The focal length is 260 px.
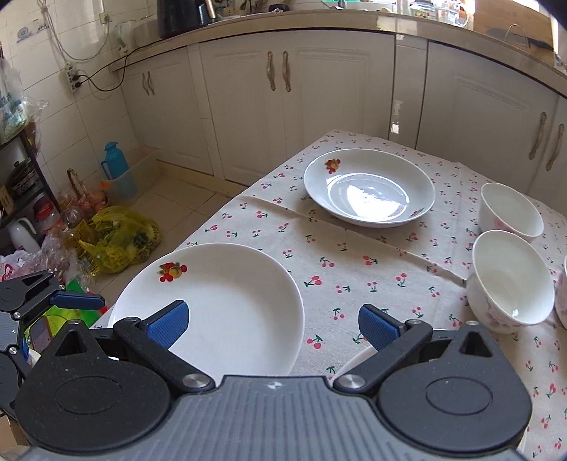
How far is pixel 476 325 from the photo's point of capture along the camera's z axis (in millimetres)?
74

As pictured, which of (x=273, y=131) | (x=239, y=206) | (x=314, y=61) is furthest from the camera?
(x=273, y=131)

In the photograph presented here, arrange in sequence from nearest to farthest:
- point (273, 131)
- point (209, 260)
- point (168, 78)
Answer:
point (209, 260), point (273, 131), point (168, 78)

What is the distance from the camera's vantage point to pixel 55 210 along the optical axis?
1.02 meters

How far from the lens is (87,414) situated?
0.118ft

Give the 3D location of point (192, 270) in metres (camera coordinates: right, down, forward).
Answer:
(-0.087, 0.028, 0.271)

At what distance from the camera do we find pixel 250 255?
256 millimetres

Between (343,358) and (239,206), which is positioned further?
(239,206)

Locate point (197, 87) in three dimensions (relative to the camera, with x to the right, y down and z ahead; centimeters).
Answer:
(-33.5, -68.0, 97.5)

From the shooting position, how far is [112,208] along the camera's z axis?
1.07 metres

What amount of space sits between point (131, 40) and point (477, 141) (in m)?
1.75

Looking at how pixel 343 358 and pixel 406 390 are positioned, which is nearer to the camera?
pixel 406 390

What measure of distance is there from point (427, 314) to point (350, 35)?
714 mm

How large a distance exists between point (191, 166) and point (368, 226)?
1309mm

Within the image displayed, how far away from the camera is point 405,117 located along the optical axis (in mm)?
612

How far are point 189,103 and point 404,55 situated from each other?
0.95 meters

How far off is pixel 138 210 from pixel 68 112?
0.80 m

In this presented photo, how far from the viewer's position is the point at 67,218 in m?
1.02

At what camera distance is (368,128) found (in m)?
0.71

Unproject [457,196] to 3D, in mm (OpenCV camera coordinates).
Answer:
(286, -73, 336)

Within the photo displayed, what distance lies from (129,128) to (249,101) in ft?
3.58

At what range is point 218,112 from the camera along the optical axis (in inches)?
39.89

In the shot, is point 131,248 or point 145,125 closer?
point 131,248
